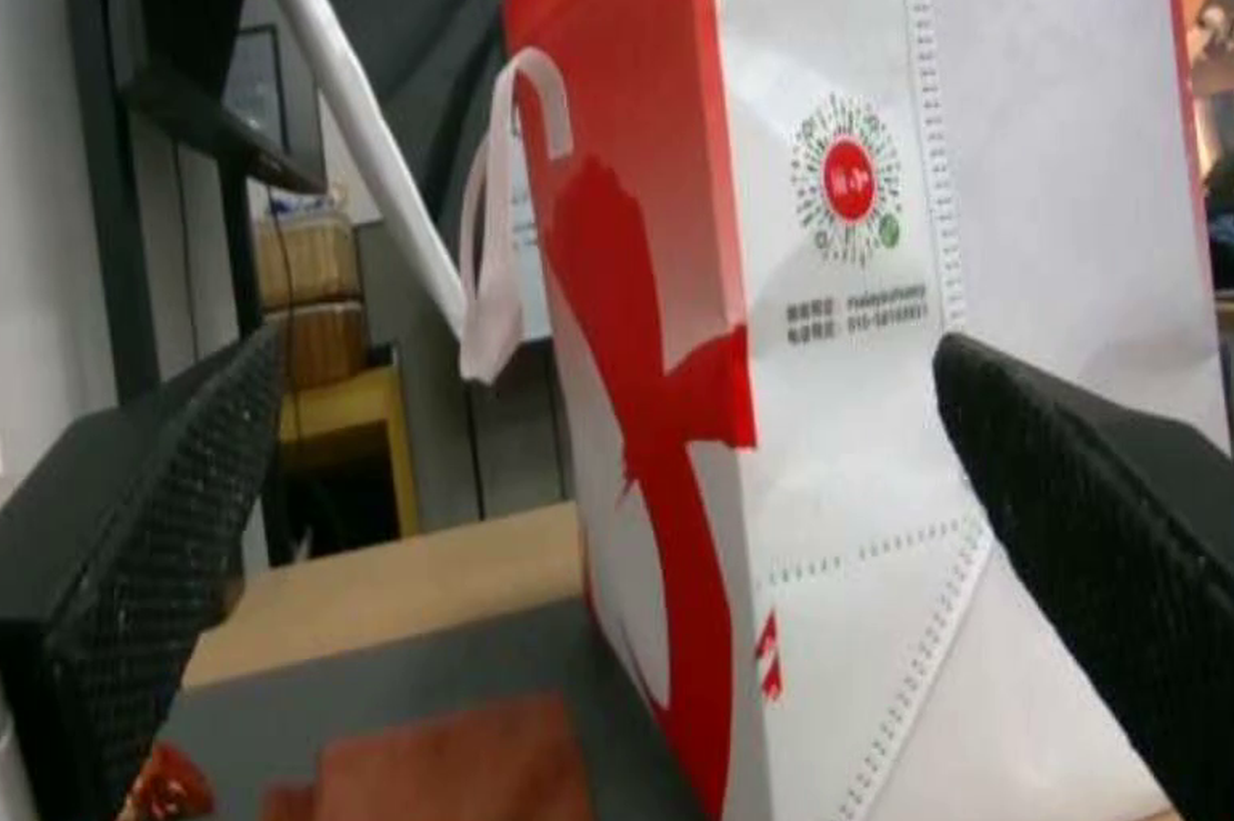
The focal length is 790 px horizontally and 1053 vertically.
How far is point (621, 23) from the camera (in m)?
0.29
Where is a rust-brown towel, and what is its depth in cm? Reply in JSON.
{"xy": [491, 775], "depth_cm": 36.9}
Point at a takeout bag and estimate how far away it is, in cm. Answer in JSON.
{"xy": [844, 77], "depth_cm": 27.4}
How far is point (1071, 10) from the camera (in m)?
0.29
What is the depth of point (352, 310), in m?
2.46
